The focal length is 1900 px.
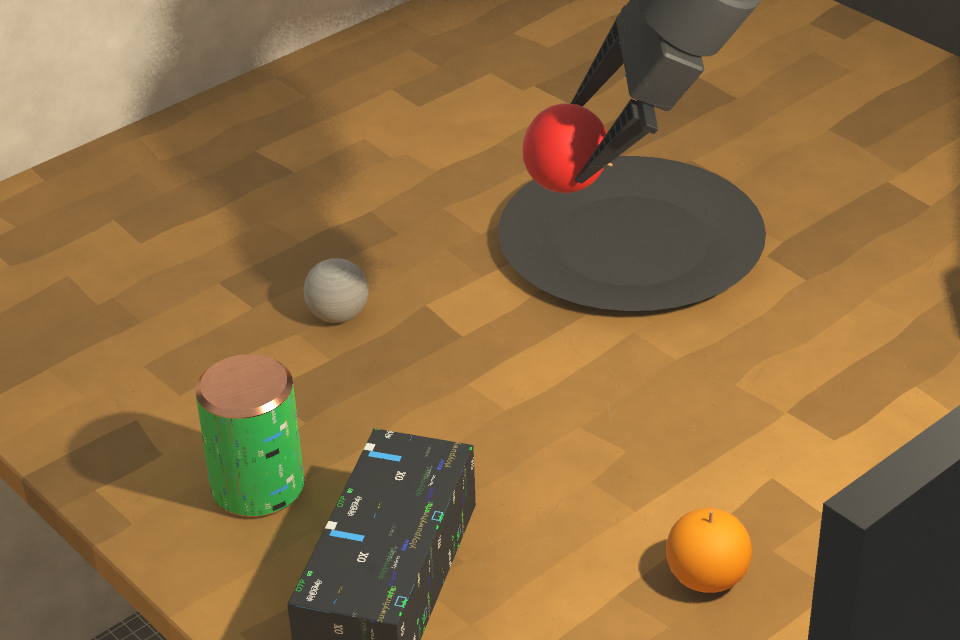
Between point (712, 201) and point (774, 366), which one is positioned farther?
point (712, 201)

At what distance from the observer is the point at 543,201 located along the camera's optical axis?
1795mm

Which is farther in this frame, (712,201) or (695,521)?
(712,201)

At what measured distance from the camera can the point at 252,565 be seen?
144.4 cm

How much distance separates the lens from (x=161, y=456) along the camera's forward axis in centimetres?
154.5

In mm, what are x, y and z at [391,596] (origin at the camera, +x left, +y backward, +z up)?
(62, -1327, -193)

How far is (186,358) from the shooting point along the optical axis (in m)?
1.643

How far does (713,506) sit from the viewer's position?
1.481 meters

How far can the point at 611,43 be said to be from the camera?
1.404m

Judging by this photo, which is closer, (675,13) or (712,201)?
(675,13)

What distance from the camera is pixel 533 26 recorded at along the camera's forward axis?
208.0 cm

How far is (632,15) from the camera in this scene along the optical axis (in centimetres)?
135.9

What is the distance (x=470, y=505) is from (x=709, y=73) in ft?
2.305

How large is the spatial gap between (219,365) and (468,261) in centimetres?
35.1

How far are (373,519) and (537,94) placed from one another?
0.707 m

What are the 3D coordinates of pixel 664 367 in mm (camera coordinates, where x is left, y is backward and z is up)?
(-156, -1616, -40)

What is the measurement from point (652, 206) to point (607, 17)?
372 mm
